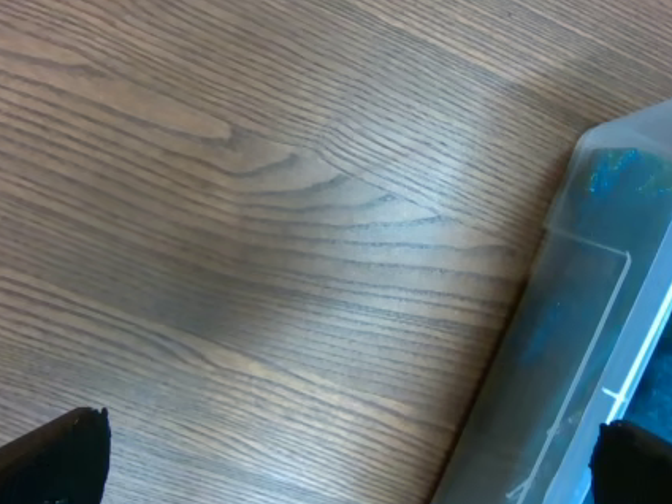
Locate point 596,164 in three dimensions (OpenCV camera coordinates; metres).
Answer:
(0.148, -0.050, 0.286)

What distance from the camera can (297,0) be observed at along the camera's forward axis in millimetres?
287

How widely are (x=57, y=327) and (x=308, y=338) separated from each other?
144mm

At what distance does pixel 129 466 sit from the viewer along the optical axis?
0.314 m

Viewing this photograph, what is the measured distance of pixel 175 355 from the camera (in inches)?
12.10

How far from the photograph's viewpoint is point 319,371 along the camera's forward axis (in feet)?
1.038

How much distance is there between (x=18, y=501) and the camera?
71 mm

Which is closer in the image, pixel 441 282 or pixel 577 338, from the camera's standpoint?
pixel 577 338

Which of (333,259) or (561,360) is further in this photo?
(333,259)

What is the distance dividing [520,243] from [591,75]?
0.363 ft

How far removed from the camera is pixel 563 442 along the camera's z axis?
0.202 metres

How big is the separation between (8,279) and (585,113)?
35.2cm

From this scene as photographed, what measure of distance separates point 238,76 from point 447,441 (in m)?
0.258

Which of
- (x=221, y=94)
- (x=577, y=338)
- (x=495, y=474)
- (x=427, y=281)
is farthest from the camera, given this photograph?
(x=427, y=281)

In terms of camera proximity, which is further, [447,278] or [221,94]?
[447,278]

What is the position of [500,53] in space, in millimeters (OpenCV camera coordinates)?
(97, -117, 301)

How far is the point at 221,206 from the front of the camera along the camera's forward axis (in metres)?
0.298

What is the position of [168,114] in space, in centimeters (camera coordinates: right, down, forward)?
(-9.2, -7.6, 28.9)

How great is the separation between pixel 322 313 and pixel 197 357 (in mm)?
79

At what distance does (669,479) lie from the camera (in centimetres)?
7.2

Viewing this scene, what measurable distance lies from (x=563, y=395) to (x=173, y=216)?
8.78 inches

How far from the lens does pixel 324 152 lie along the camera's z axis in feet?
0.983

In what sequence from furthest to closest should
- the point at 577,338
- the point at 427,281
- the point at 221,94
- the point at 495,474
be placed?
the point at 427,281 → the point at 221,94 → the point at 495,474 → the point at 577,338
